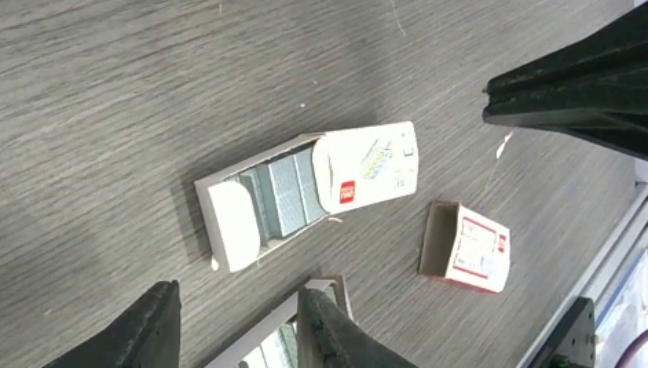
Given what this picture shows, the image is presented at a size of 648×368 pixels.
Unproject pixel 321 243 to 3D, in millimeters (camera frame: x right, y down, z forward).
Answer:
(-2, 24, 245)

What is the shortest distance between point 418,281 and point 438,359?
53 mm

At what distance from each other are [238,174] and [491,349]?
26.2cm

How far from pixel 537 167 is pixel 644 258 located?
0.326m

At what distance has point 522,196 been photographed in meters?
0.405

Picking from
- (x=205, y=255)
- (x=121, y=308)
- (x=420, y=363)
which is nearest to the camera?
(x=121, y=308)

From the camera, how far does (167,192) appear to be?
183 millimetres

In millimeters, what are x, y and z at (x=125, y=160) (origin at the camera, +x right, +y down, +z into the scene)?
(-59, -7, 171)

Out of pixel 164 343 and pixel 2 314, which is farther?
pixel 2 314

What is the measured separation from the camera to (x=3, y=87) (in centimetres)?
14.2

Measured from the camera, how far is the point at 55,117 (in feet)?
0.502

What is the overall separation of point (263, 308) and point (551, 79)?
127 mm

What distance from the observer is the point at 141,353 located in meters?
0.092

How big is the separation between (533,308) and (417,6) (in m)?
0.247

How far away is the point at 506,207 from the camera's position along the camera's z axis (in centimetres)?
38.8

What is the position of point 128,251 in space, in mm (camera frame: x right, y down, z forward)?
(-59, 20, 173)

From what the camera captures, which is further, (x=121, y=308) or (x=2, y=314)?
(x=121, y=308)

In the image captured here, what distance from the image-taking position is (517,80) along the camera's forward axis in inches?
8.68

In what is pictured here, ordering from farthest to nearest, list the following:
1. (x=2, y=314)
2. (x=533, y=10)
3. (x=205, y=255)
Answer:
(x=533, y=10) > (x=205, y=255) > (x=2, y=314)

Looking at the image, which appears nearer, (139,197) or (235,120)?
(139,197)

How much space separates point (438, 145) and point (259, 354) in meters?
0.156

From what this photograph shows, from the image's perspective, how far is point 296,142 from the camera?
0.213m

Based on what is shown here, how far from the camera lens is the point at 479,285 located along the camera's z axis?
326 millimetres
